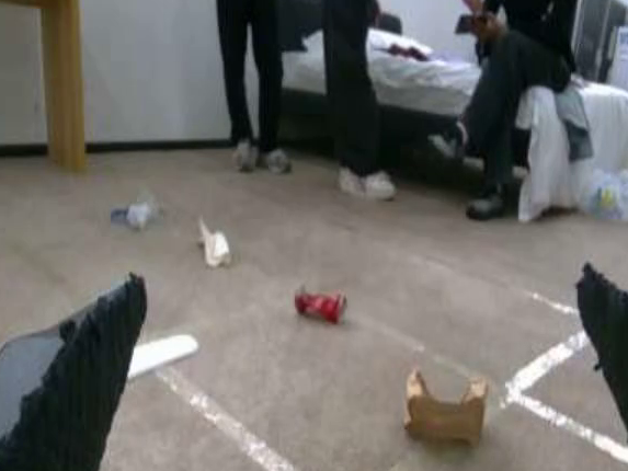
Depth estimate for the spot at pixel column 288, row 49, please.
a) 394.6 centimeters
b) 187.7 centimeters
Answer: a
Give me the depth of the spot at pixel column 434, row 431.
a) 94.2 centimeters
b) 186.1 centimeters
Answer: a
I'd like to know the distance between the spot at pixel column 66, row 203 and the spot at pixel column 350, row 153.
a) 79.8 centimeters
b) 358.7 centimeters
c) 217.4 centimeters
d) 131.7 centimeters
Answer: d
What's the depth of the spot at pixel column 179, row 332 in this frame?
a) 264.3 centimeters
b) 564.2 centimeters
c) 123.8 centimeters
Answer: c
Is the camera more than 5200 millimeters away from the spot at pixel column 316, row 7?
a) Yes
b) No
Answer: b
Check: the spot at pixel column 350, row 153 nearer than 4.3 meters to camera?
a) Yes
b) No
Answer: a
